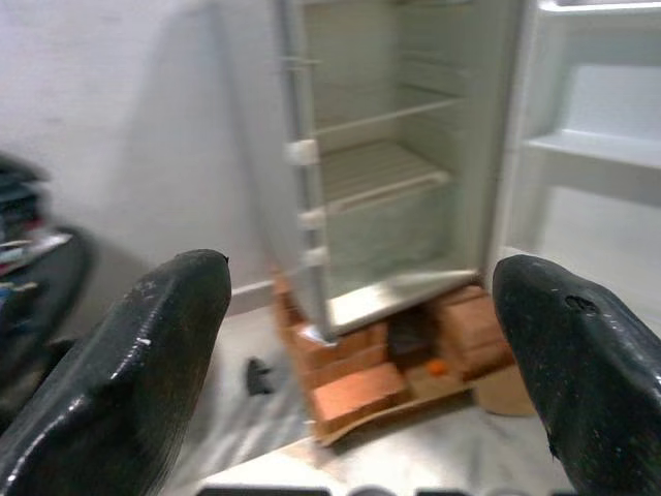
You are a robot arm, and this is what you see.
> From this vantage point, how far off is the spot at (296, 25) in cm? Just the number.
56.4
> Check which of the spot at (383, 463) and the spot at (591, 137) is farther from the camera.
spot at (383, 463)
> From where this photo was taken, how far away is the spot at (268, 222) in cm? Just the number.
102.8
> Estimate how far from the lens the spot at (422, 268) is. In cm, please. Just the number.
101.7
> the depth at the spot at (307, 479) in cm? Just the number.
84.6
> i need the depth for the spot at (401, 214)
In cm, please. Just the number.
92.9
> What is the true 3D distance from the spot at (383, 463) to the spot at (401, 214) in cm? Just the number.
53.4
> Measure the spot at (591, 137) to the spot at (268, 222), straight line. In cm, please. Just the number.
69.7
